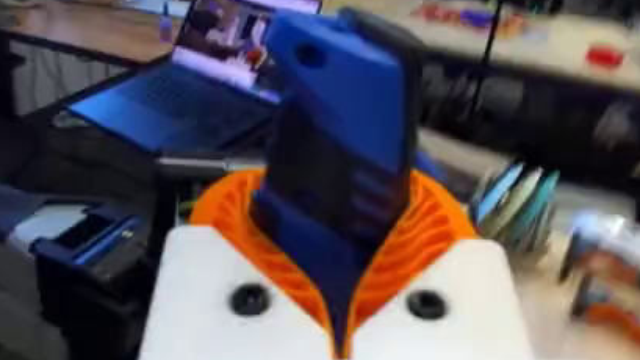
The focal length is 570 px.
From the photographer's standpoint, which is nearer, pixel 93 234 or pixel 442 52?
pixel 93 234

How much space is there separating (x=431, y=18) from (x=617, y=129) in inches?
47.67

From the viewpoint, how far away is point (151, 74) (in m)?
1.127

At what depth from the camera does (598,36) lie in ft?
10.788

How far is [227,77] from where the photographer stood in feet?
3.596

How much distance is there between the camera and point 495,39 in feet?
9.545

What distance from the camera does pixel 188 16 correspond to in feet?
3.833

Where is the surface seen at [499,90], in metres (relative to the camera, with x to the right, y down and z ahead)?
(1.155, -0.580, 3.629)

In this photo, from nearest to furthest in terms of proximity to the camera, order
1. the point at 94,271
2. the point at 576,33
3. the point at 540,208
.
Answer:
1. the point at 94,271
2. the point at 540,208
3. the point at 576,33

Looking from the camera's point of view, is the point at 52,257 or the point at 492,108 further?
the point at 492,108

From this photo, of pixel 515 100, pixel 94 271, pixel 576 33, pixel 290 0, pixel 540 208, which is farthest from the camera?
pixel 515 100

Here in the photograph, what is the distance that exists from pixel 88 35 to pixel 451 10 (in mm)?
2286

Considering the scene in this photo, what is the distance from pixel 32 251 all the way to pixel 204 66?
2.625 ft

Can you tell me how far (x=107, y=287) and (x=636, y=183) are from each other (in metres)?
2.805

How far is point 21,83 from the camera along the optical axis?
256.0 cm

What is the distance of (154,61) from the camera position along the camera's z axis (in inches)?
58.43

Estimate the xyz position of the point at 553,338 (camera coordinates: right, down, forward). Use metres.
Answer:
(0.268, 0.182, 0.663)

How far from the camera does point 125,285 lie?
14.30 inches

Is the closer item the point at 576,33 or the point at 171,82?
the point at 171,82

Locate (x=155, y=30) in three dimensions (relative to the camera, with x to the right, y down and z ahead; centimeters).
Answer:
(-49.6, -45.3, 171.5)

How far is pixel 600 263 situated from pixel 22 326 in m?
0.706

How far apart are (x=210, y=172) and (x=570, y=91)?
265.8cm

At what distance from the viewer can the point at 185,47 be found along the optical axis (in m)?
1.163
